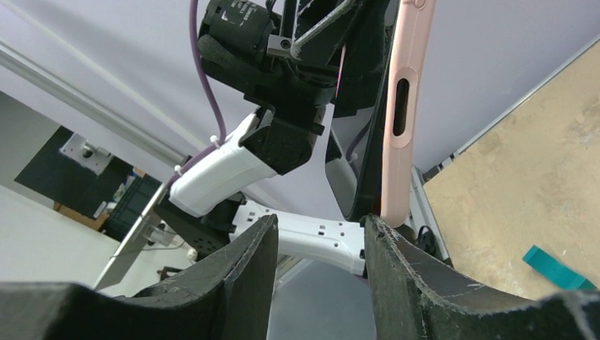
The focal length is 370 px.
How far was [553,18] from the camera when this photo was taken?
0.596 metres

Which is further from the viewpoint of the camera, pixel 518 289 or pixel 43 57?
pixel 43 57

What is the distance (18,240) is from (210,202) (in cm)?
261.3

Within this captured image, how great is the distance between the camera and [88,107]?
71.2 centimetres

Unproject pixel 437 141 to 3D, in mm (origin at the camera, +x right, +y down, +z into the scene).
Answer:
(290, -60, 754)

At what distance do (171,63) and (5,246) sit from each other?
2342 millimetres

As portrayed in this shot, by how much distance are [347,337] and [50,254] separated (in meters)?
2.531

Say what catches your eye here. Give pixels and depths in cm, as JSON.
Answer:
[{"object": "case", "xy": [405, 96], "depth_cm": 12.0}]

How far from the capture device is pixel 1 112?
9.487ft

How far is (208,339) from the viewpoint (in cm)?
6.3

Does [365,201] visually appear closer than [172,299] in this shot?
No

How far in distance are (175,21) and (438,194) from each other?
592 mm

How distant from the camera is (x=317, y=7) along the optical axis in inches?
7.54

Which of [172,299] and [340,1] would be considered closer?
[172,299]

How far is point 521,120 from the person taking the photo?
60.5cm

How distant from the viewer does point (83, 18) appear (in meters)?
0.748

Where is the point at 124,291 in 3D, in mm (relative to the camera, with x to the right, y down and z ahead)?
(-1221, 847, 2597)

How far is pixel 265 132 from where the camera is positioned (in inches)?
13.73
